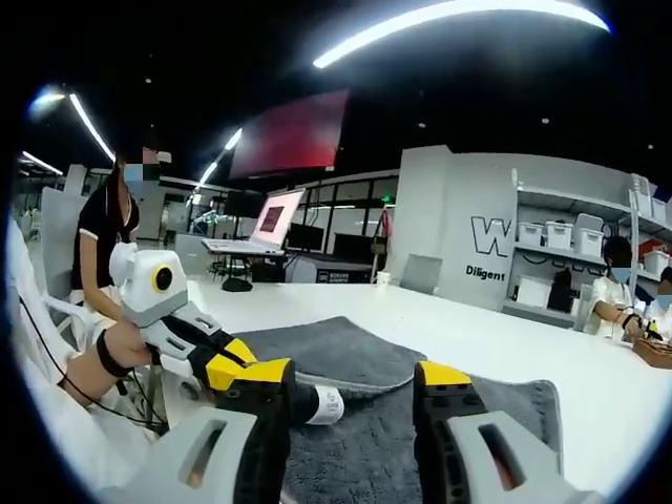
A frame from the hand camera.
Operator: Relative to the spot at pixel (244, 317), how far back does the spot at pixel (184, 179) sit? Measure in feet.
Robot: The gap is 13.1 feet.
Operator: how far behind the spot at pixel (517, 225), depth-wise, is the spot at pixel (225, 118)? Measure in feet.
Robot: It's 2.8 feet farther away.
Operator: Estimate the real-world distance between the spot at pixel (460, 175) and the spot at pixel (517, 225). Measure in feet.
Robot: Somewhere around 3.8 feet.
Operator: Is the spot at pixel (460, 175) more remote from the camera than the spot at pixel (162, 196)?
Robot: Nope.
Operator: What's the depth of the spot at pixel (435, 198) in this frame? Measure in feet.
Robot: Somewhere near 8.6 feet.
Operator: So how far is the spot at pixel (225, 118) from the spot at pixel (184, 179)? Measure in feet.
Robot: Somewhere around 9.9 feet.
